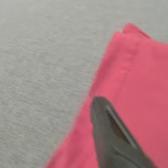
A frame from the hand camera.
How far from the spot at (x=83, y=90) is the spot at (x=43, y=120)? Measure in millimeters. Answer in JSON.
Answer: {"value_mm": 38}
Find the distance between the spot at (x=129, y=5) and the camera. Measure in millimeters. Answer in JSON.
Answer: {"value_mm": 309}
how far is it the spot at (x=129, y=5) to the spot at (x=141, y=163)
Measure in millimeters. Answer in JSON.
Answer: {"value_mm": 255}
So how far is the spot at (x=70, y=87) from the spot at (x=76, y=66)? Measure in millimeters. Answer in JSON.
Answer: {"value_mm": 24}
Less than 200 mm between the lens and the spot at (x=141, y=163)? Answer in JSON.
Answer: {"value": true}
